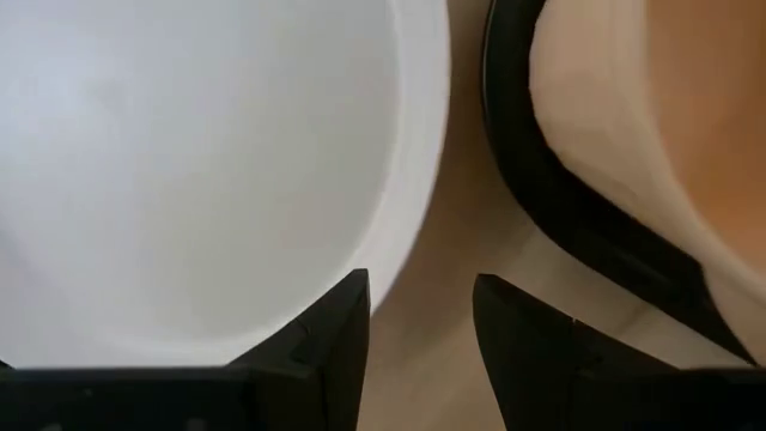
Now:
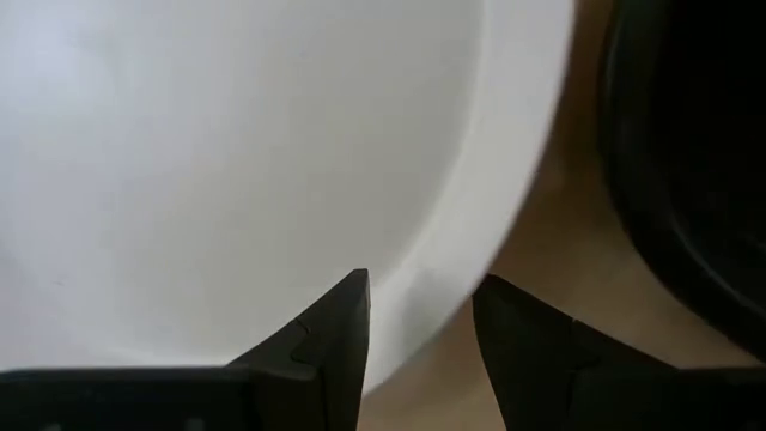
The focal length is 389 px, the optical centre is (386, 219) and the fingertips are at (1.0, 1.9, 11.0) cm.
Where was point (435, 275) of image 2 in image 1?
[385, 253]
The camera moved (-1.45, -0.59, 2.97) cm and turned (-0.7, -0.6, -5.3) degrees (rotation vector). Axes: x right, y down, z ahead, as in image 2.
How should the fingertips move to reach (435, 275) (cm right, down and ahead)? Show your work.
In image 1: (385, 253)
Lens distortion: small
Corrected for the turn = (385, 253) rotated by (0.7, 0.6, 5.3) degrees = (386, 248)
Parallax in x = 386 - 435 = -49 px
Pixels from centre = 386 - 386 = 0 px
Depth = (focal length * move right - pixels from centre * move ahead) / parallax = (389 * (-1.45) - 0 * 2.97) / (-49) = (-564.05 - 0) / (-49) = -564.05 / (-49) = 11.5 cm
Right of the camera = (x - centre x) * depth / focal length = (435 - 386) * 11.5 / 389 = 1.4 cm
Down from the camera = (y - centre y) * depth / focal length = (275 - 219) * 11.5 / 389 = 1.7 cm
From the fingertips = (right, down, depth) - fingertips = (1.4, 1.7, 11.5) - (1.0, 1.9, 11.0) = (0.4, -0.2, 0.5) cm
Between the fingers? maybe
